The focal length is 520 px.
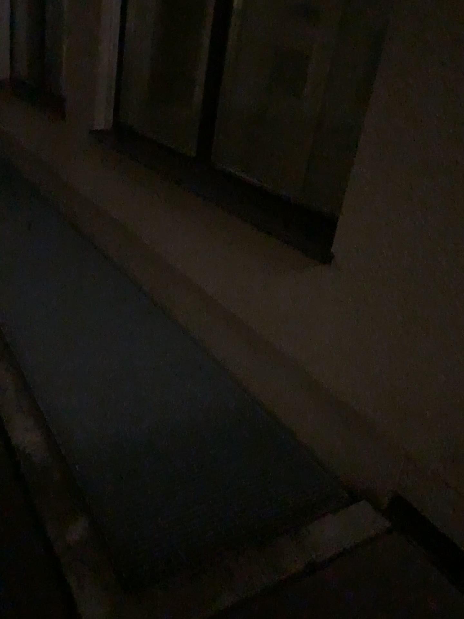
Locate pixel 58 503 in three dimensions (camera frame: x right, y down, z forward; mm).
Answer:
(-573, 662, 1706)

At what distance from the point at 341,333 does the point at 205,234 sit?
104 centimetres

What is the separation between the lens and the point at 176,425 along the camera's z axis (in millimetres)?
2184

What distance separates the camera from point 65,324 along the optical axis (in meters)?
2.80

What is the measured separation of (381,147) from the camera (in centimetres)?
175

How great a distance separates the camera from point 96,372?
8.00 ft

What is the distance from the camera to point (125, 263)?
11.8 feet

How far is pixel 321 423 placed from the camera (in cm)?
214

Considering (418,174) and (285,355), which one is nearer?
(418,174)

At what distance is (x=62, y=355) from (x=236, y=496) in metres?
1.15

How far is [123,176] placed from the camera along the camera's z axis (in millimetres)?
3506

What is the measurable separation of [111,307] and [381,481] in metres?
1.84

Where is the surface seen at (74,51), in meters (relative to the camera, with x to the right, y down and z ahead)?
(-1.22, -1.97, 4.03)

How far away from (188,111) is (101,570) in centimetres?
322

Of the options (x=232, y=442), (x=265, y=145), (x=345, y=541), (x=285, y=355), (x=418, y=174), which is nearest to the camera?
(x=418, y=174)

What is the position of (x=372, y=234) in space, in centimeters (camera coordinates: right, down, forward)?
(50, -24, 182)

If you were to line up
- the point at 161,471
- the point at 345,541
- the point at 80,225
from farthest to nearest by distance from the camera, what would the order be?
the point at 80,225 → the point at 161,471 → the point at 345,541

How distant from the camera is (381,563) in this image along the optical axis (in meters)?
1.70

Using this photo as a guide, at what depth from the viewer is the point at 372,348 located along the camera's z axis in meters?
1.88

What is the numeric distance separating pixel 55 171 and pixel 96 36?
1411mm

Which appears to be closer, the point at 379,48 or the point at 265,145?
the point at 379,48

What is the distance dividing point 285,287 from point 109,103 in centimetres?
238
